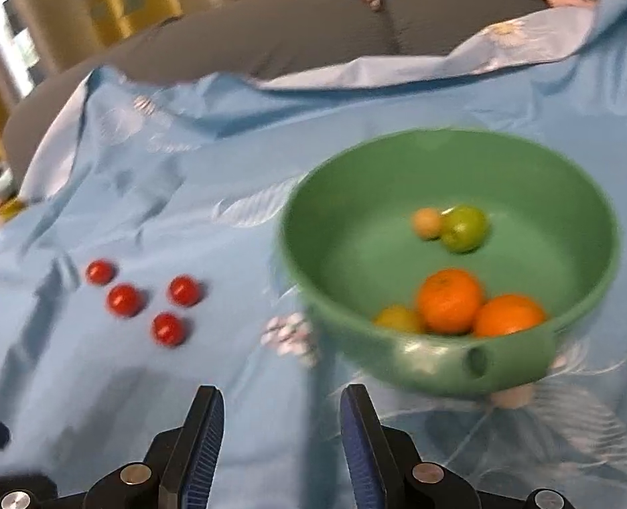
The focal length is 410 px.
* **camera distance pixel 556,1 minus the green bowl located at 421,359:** 328 mm
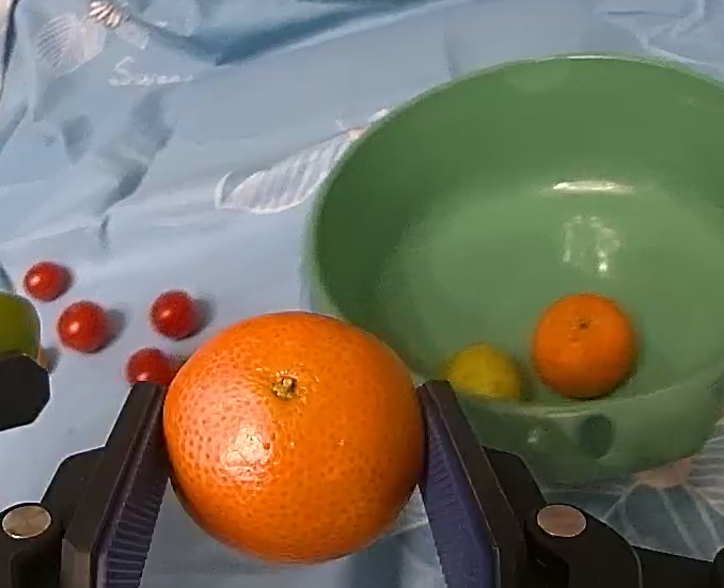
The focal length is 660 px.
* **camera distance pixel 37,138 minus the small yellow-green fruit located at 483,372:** 335 mm
